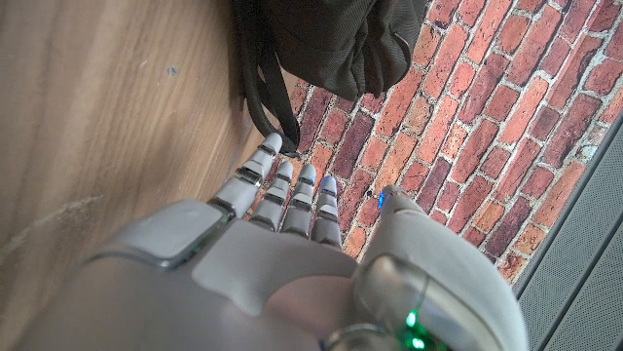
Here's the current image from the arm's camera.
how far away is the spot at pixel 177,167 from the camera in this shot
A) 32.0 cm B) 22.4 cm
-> B
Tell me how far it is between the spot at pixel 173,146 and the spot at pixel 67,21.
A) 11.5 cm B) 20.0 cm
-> A
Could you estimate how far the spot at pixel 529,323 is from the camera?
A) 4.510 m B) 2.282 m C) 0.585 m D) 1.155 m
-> D
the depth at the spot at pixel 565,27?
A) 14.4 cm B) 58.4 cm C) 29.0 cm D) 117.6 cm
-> B
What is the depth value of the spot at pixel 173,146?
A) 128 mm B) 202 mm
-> B
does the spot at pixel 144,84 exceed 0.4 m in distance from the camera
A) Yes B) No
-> B
